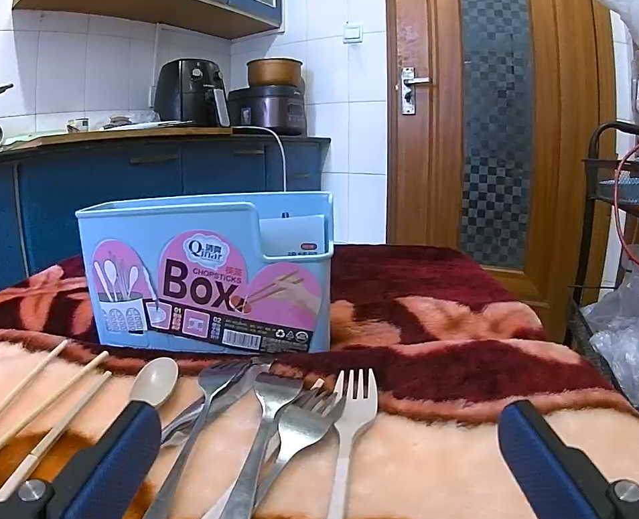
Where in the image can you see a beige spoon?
(156,382)

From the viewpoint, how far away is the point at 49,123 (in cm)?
108.5

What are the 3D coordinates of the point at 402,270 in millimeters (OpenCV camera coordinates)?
(95, 13, 463)

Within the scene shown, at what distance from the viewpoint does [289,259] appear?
0.871 ft

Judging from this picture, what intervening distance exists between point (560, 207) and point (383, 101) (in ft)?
2.555

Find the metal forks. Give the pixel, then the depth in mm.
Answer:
(275, 394), 202 mm

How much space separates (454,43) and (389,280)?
1.221m

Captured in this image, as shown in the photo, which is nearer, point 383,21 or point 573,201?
point 573,201

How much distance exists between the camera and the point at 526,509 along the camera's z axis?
0.130 meters

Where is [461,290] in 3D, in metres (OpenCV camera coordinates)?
(0.143, 0.030, 0.397)

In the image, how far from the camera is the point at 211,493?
149 millimetres

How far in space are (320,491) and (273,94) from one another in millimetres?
1528

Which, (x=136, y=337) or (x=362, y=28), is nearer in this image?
(x=136, y=337)

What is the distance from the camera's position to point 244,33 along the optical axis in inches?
65.45

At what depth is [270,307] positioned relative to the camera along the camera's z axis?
27.3 cm

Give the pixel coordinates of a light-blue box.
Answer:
[206,278]

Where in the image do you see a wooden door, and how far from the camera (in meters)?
(494, 90), 1.267 meters

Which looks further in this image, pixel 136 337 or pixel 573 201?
pixel 573 201

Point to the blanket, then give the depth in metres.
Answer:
[461, 465], 0.163 metres

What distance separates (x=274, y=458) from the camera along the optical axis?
171mm

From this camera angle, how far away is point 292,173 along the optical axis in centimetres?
150.6

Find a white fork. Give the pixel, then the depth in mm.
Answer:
(343, 465), 164 mm

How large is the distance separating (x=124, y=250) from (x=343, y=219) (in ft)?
4.867
